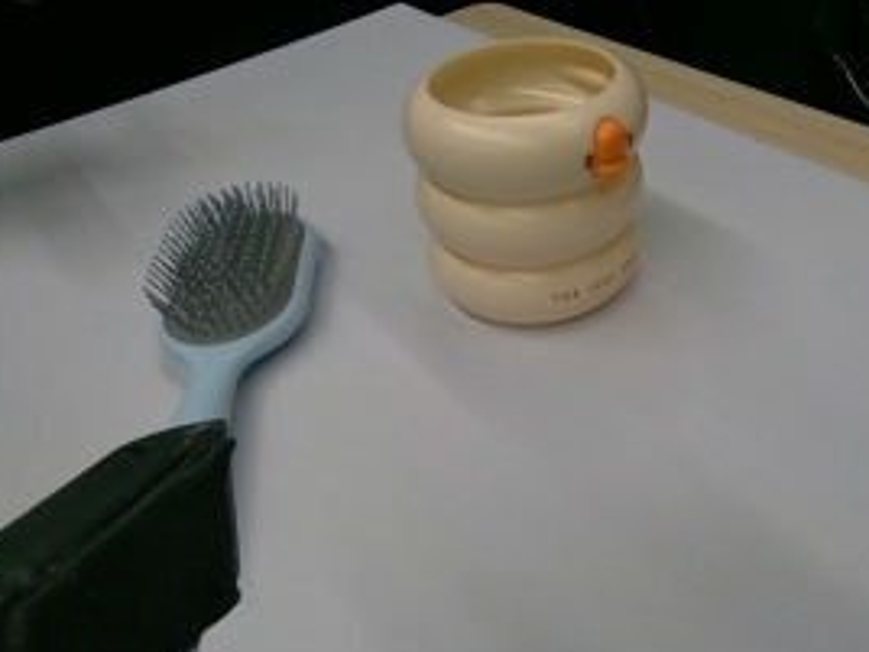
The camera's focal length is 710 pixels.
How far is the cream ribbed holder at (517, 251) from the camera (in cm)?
30.1
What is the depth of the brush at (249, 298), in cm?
32.0
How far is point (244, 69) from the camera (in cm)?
59.3
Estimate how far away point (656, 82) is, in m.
0.543
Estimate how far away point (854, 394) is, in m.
0.281
